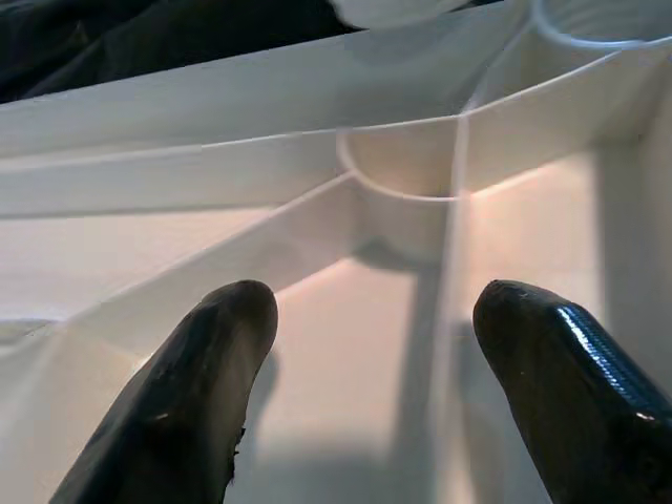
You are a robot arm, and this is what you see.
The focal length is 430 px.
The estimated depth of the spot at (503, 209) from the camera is 0.15 metres.
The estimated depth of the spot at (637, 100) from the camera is 0.13 metres.
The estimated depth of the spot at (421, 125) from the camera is 0.13 metres.
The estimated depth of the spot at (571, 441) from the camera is 0.07 metres.
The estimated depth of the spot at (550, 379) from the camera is 0.07 metres.
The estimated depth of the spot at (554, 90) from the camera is 0.13 metres.
